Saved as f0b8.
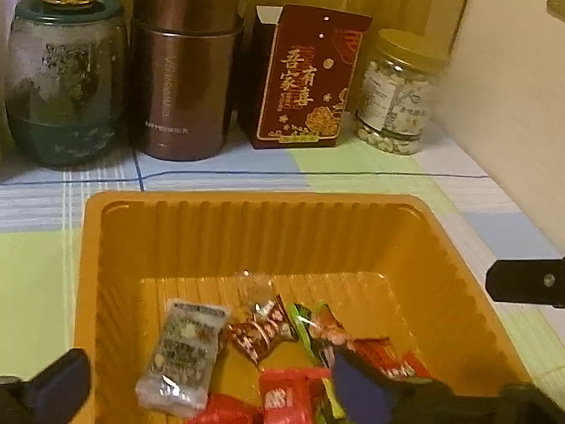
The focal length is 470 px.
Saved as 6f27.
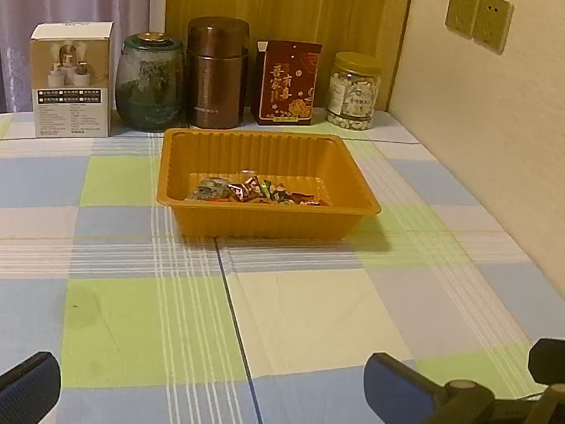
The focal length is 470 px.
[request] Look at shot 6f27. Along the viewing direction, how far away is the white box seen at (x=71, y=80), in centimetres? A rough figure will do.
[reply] The white box seen at (x=71, y=80) is at a depth of 71 cm.
